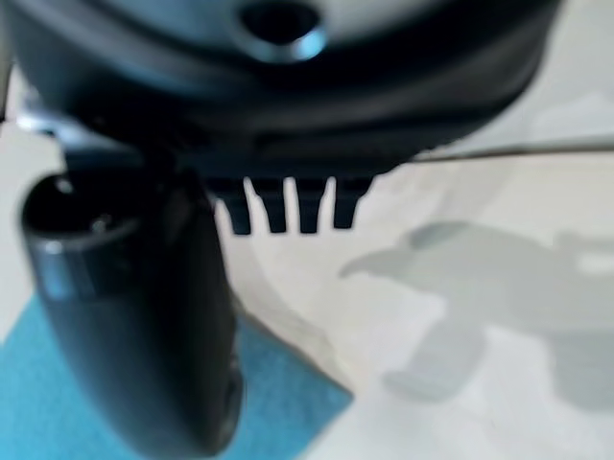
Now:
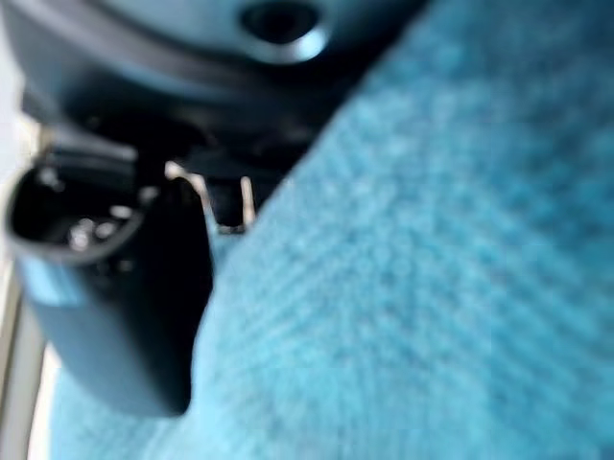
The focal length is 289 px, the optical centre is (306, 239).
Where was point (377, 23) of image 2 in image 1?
moved
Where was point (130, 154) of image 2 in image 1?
moved
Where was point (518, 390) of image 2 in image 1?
out of view
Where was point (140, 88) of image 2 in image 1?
on the gripper
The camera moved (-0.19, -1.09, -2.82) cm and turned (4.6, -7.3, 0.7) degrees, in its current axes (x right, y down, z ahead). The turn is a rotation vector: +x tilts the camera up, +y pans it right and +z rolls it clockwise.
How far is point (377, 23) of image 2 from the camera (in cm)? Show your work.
Match in image 1: it moved, so can't triangulate
Depth ~ 4.3 cm
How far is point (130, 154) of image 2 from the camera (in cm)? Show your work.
Match in image 1: it moved, so can't triangulate
Depth ~ 5.6 cm
